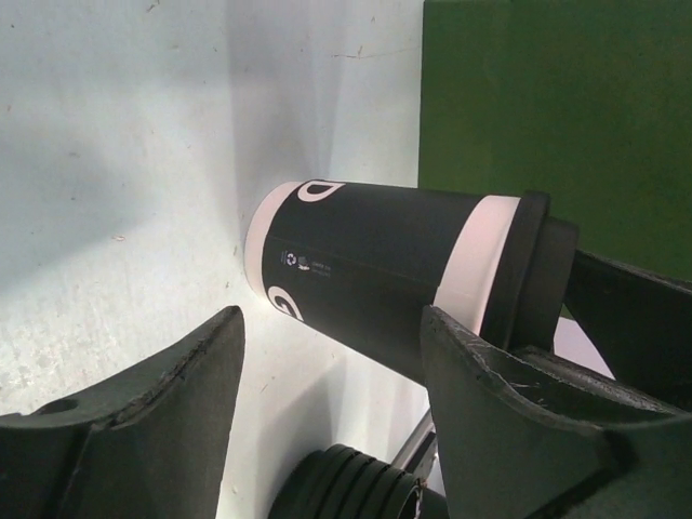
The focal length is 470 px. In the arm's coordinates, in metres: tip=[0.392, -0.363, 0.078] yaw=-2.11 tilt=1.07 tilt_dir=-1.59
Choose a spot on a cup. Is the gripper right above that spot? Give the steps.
Cup: pixel (374, 254)
Spot straight below the gripper: (187, 270)
Error right in the picture ~ 0.031 m
Error up in the picture ~ 0.010 m
Picture right, in the arm's axes = (cos(yaw), sin(yaw)) = (cos(-2.11), sin(-2.11)) = (-0.513, -0.858)
Picture up, in the arm's axes = (-sin(yaw), cos(yaw)) = (0.858, -0.513)
Move = error right * picture right + error up * picture up = 0.031 * (-0.513, -0.858) + 0.010 * (0.858, -0.513) = (-0.007, -0.032) m
Goal = tip + move = (0.392, -0.363) + (-0.007, -0.032) = (0.385, -0.395) m
Length of the move = sqrt((-0.007)**2 + (-0.032)**2) = 0.033 m
Lined up (within 0.02 m)? 0.033 >= 0.02, so no
